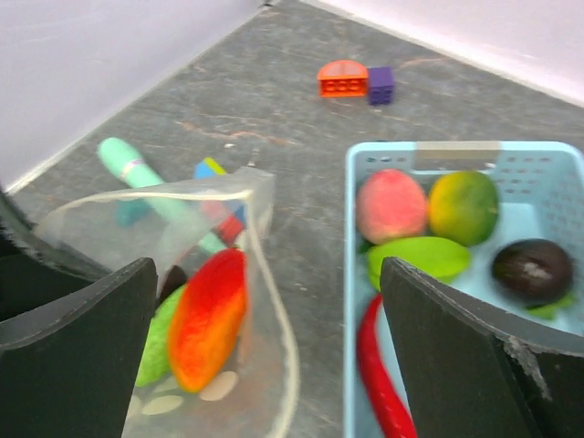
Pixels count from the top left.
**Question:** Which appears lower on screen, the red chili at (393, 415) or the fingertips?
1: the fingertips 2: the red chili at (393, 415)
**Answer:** 2: the red chili at (393, 415)

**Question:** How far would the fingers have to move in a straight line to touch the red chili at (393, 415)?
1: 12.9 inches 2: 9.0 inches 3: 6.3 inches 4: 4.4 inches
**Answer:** 2: 9.0 inches

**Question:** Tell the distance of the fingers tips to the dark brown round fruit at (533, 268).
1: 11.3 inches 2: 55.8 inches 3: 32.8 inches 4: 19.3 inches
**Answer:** 1: 11.3 inches

